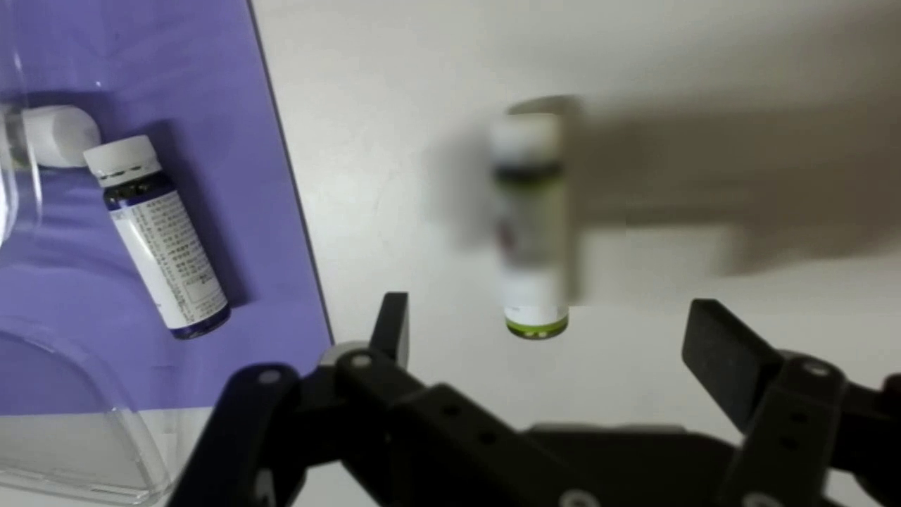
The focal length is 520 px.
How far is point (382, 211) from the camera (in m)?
0.200
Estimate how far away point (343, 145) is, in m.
0.192
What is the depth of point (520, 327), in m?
0.188
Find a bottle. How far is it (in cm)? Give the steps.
Location: (142, 199)
Endpoints: (115, 142), (203, 333)
Size in the image = sqrt((203 - 115)^2 + (333 - 142)^2) = 210 px
Actual size ≈ 7.7 cm
Depth = focal length * actual size / size in the image = 520 * 7.7 / 210 = 19.1 cm
